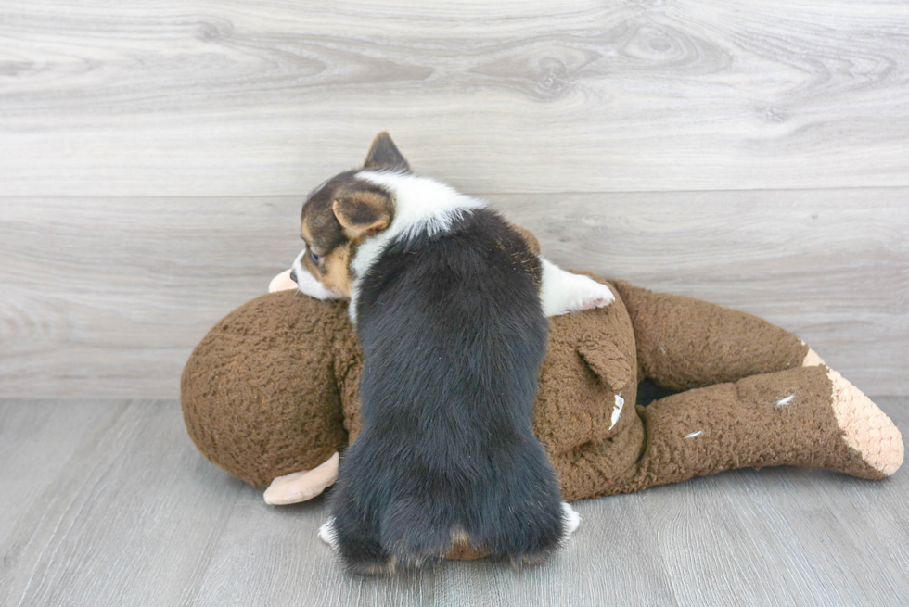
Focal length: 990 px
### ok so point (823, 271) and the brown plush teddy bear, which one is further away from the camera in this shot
point (823, 271)

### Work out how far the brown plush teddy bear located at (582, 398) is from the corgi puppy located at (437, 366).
approximately 148 mm

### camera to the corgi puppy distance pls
approximately 696 mm

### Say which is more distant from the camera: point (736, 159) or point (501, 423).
point (736, 159)

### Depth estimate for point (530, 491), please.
approximately 702 mm

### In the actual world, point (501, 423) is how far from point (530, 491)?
approximately 53 mm

